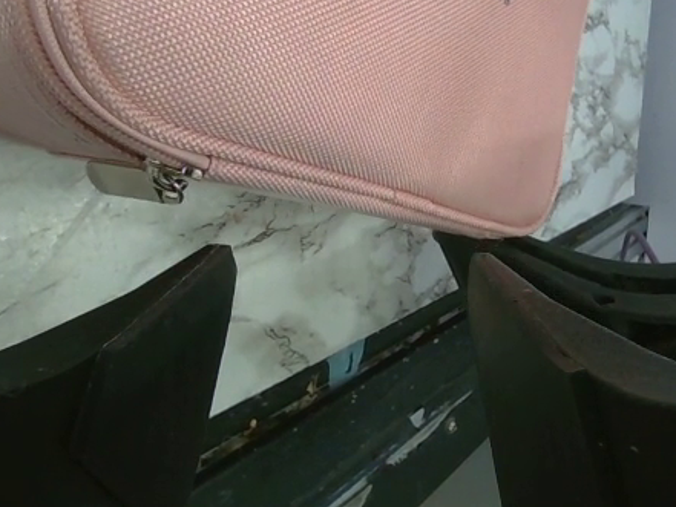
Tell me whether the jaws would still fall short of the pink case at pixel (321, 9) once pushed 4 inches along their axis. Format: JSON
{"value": false}
